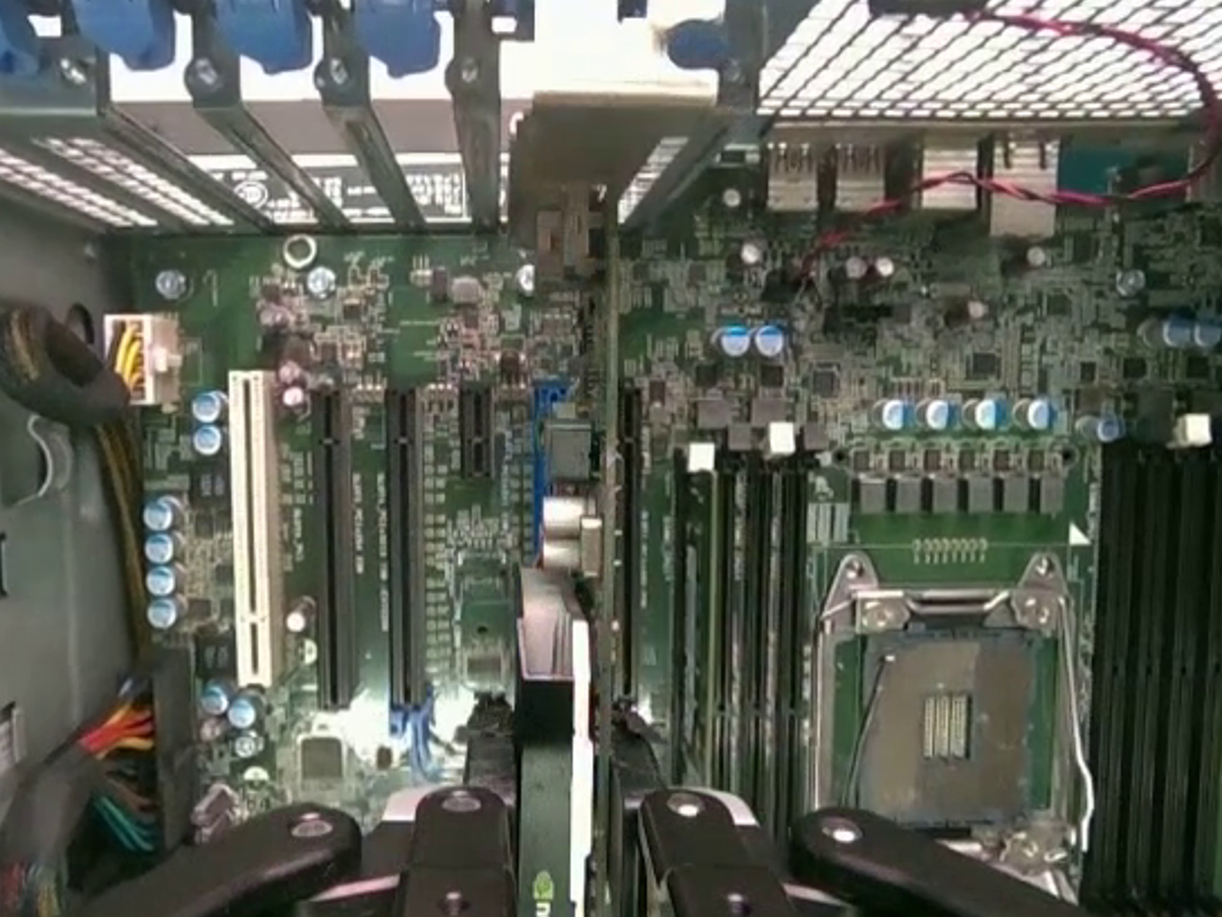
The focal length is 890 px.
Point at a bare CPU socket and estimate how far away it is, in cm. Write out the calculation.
Position in the image: (946, 700)
Endpoints: (814, 692), (1065, 692)
Size in the image = 1065 - 814 = 251 px
Actual size ≈ 7.5 cm
Distance from the camera = focal length · actual size / size in the image = 890 · 7.5 / 251 = 26.6 cm
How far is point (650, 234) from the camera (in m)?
0.246
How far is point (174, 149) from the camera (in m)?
0.162
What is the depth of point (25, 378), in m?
0.183
